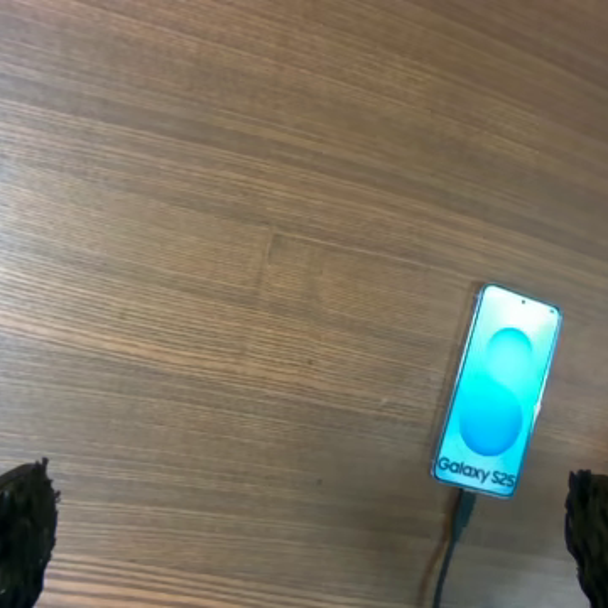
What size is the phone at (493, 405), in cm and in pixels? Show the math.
Real size ≈ 14.5 cm
Edges: (471, 490), (523, 296)
Apparent size = √((523 - 471)² + (490 - 296)²) = 201 px
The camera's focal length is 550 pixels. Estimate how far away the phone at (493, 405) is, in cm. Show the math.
Depth = focal length × real size / apparent size = 550 × 14.5 / 201 = 39.7 cm
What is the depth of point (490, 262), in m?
0.41
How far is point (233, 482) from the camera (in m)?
0.35
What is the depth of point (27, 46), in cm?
32.3
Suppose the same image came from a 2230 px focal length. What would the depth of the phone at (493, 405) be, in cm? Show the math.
Depth = focal length × real size / apparent size = 2230 × 14.5 / 201 = 160.9 cm
